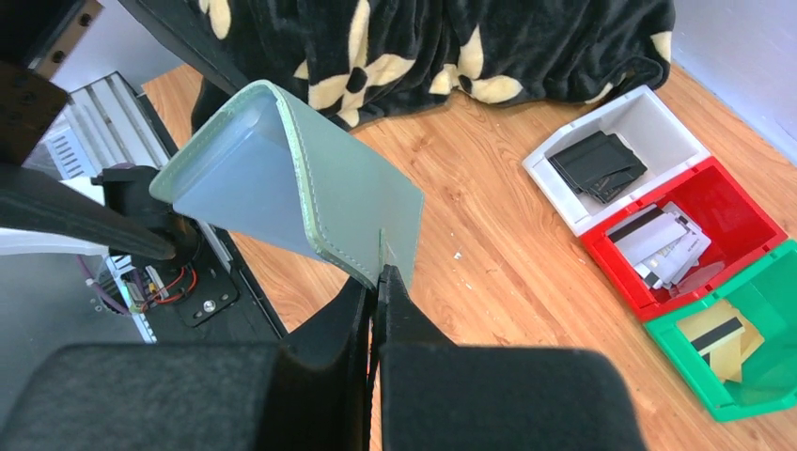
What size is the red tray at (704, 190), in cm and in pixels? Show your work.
Real size ≈ 18.6 cm
Edge pixels: (614, 284), (748, 195)
Size in pixels = sqrt((748 - 614)^2 + (284 - 195)^2) = 161 px
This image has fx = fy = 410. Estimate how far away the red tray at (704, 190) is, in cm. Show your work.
Distance = focal length * real size / size in pixels = 410 * 18.6 / 161 = 47.4 cm
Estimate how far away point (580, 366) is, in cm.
3.3
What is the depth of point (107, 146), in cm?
55.9
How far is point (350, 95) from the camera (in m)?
0.513
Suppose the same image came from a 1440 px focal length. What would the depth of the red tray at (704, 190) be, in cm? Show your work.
Distance = focal length * real size / size in pixels = 1440 * 18.6 / 161 = 166.4 cm
